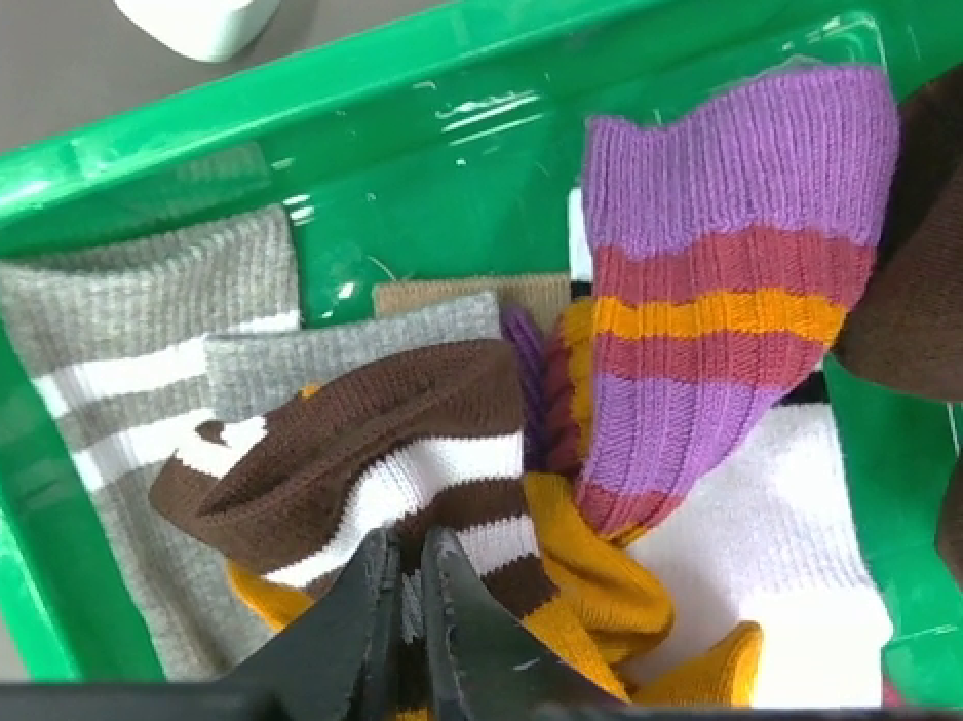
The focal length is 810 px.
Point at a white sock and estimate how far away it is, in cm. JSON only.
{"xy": [758, 545], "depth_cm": 19.3}
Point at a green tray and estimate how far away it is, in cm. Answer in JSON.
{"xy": [417, 144], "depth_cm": 19.6}
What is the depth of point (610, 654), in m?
0.167
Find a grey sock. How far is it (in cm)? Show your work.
Position in the image: (257, 370)
Endpoints: (209, 380), (499, 334)
Apparent size = √((499 − 209)² + (380 − 334)²) = 294 px
Real size ≈ 7.1 cm
Depth = focal length × real size ÷ apparent size = 810 × 7.1 ÷ 294 = 19.6 cm
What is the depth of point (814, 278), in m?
0.155
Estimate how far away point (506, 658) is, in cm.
8.8
